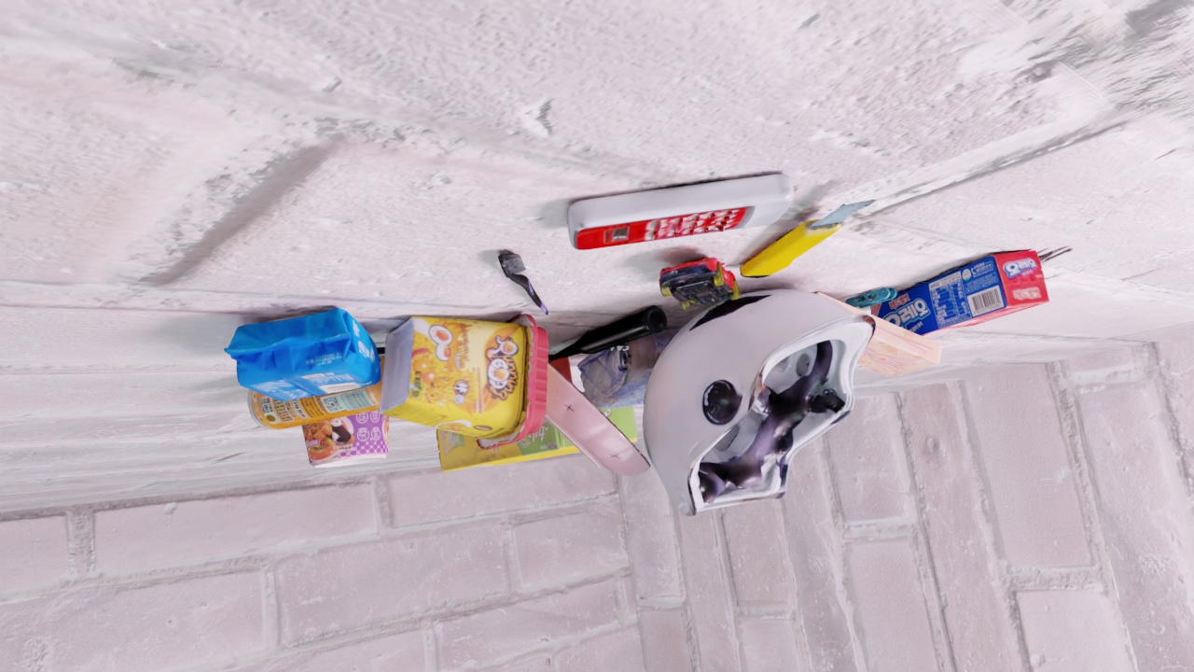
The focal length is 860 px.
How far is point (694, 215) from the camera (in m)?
0.511
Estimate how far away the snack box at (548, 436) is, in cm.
108.9
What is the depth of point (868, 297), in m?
0.919
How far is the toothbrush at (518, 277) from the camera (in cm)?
66.1
